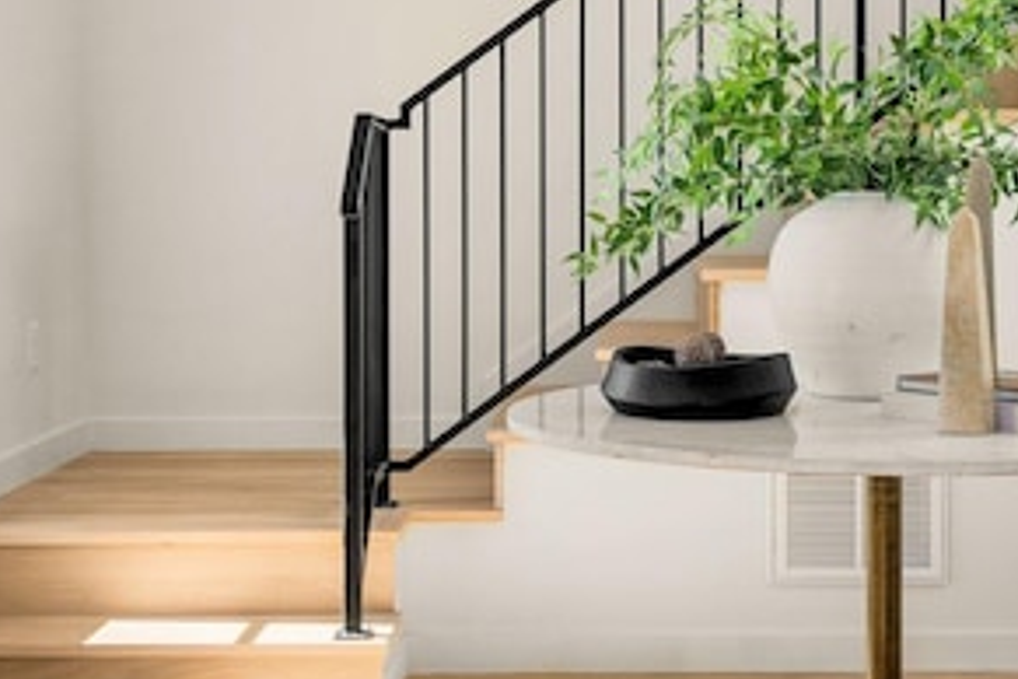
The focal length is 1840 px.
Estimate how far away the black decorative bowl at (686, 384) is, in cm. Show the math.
Opposite edges: (601, 378), (795, 391)
Actual span ≈ 28.1 cm
Span in pixels = sqrt((795 - 601)^2 + (391 - 378)^2) = 194 px
Distance from the camera = focal length * actual span / span in pixels = 1840 * 28.1 / 194 = 266.5 cm
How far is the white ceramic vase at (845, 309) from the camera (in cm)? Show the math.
Opposite edges: (858, 192), (858, 401)
Actual span ≈ 31.4 cm
Span in pixels = 401 - 192 = 209 px
Distance from the camera = focal length * actual span / span in pixels = 1840 * 31.4 / 209 = 276.4 cm
